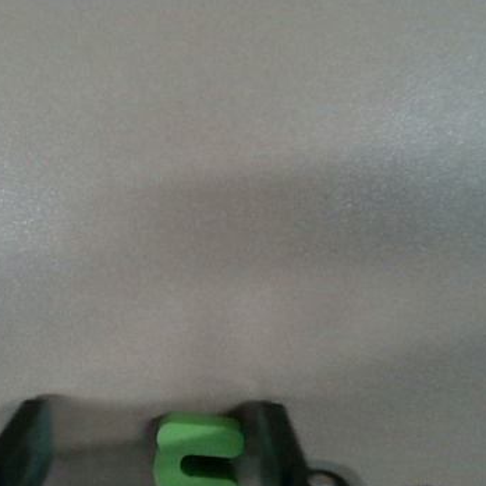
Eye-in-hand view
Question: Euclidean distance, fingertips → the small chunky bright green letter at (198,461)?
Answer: Approx. 0.7 inches

